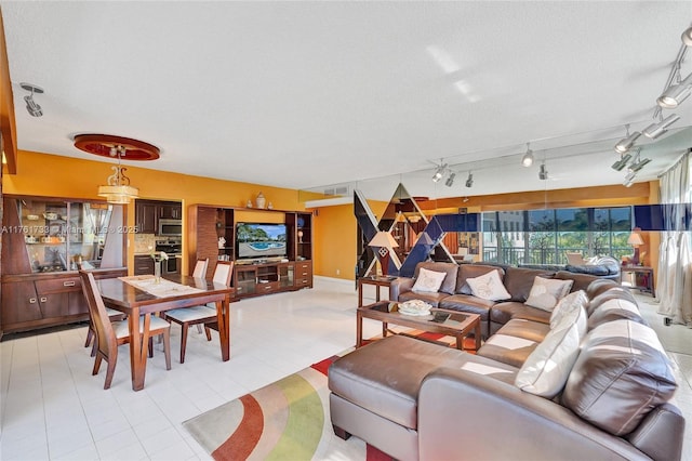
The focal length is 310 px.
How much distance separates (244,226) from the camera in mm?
6379

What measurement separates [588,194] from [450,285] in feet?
7.26

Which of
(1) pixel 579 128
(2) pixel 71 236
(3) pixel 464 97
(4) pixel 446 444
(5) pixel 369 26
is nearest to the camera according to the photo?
(4) pixel 446 444

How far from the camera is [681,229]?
11.7ft

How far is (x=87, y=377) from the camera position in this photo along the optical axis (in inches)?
111

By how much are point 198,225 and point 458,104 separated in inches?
188

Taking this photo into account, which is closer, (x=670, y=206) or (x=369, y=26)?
(x=369, y=26)

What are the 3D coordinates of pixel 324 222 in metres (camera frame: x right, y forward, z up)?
(-0.61, 8.88, 0.23)

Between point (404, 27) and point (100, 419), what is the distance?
327 centimetres

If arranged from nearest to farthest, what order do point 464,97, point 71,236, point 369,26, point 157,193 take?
point 369,26 → point 464,97 → point 71,236 → point 157,193

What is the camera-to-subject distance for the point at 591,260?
13.2 ft

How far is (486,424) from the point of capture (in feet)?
4.36

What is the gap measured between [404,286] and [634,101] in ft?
10.4

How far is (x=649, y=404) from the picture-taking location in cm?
108

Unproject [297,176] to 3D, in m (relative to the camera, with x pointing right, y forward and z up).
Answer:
(-0.95, 6.05, 1.05)

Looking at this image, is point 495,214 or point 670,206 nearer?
point 670,206

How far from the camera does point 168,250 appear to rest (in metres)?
5.57

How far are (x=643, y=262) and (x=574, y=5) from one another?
3.70 metres

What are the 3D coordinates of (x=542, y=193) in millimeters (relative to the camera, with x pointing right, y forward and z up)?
(2848, 4461, 541)

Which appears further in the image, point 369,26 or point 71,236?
point 71,236

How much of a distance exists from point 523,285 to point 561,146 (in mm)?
1897

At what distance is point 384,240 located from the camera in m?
5.06

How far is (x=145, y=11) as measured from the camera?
1589mm
